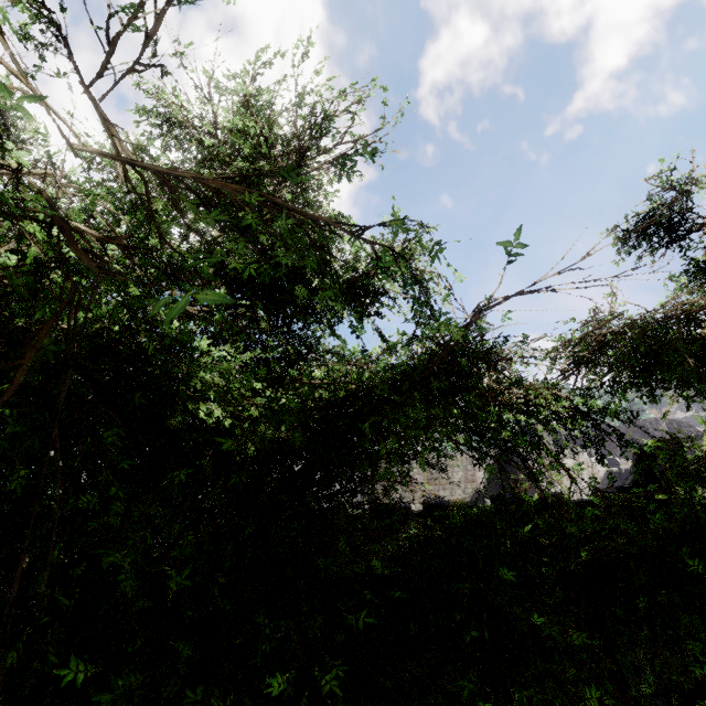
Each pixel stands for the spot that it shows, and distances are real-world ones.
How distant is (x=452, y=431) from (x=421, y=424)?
149 centimetres

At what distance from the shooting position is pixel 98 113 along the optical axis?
1251 millimetres

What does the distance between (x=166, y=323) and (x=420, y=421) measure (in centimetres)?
175

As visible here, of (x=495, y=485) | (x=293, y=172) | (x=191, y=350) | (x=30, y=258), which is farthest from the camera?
(x=495, y=485)

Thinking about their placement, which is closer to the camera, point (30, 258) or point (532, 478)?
point (30, 258)

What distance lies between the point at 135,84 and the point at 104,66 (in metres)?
3.72

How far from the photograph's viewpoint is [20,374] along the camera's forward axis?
25.2 inches

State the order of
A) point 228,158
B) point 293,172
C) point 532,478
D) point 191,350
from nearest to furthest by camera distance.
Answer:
point 293,172 < point 191,350 < point 532,478 < point 228,158

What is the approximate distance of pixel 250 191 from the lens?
55.7 inches

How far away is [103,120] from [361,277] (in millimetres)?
5185

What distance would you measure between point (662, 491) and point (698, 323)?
71.9 inches

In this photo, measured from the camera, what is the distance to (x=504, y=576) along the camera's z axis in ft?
10.1

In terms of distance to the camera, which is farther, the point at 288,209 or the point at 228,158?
the point at 228,158

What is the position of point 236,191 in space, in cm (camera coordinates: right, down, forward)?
(-47, -65, 141)

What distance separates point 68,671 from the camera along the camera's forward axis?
1.44m

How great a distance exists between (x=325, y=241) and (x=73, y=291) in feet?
2.91

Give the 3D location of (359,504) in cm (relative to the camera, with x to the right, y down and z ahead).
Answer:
(5, 128, 299)

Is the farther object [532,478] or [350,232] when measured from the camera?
[532,478]

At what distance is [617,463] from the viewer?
93.5 ft

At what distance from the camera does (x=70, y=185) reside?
198 centimetres

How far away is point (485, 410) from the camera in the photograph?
10.7ft

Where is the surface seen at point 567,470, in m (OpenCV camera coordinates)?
(2.05, 1.12, 3.37)

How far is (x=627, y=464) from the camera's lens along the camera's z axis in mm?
28266
